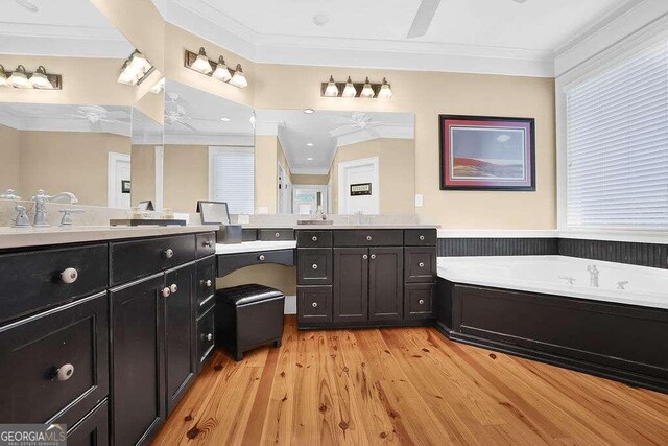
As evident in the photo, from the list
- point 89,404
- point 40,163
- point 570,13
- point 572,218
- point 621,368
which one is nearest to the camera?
point 89,404

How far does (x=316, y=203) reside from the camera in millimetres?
2887

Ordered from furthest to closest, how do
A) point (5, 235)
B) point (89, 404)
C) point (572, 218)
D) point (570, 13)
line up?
point (572, 218) > point (570, 13) > point (89, 404) > point (5, 235)

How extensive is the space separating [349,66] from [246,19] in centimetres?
104

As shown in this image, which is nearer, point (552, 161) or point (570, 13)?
point (570, 13)

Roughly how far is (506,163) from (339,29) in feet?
7.16

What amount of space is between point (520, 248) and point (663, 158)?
1.25 m

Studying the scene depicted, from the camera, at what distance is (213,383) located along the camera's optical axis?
167 cm

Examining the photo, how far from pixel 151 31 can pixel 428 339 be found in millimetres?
3230

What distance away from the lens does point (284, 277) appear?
2889 mm

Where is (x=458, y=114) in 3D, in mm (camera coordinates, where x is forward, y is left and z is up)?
(2965, -1329, 1157)

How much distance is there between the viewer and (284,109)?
2.83 meters

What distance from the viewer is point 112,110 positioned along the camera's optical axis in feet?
5.11

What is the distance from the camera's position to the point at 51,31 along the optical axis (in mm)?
1275

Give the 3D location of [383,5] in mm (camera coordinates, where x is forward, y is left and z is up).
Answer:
(2373, -423, 1851)

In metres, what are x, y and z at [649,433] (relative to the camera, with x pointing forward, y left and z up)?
(1.28, -1.45, -0.97)

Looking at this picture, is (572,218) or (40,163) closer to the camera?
(40,163)

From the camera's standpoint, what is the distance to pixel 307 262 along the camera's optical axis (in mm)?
2416

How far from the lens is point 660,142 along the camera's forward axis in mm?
2141

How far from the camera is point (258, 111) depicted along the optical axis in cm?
281

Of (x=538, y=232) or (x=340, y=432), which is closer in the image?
(x=340, y=432)

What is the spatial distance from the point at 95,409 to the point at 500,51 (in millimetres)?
4024

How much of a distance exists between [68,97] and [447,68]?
3139 mm
